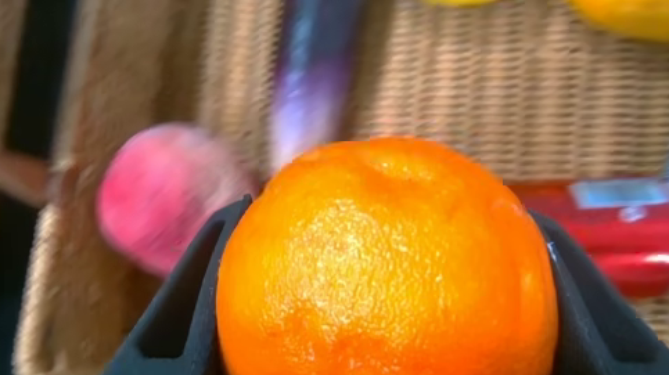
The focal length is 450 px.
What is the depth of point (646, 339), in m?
0.086
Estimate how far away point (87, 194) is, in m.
0.204
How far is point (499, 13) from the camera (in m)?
0.251
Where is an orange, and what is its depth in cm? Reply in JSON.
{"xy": [385, 305], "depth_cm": 7.4}
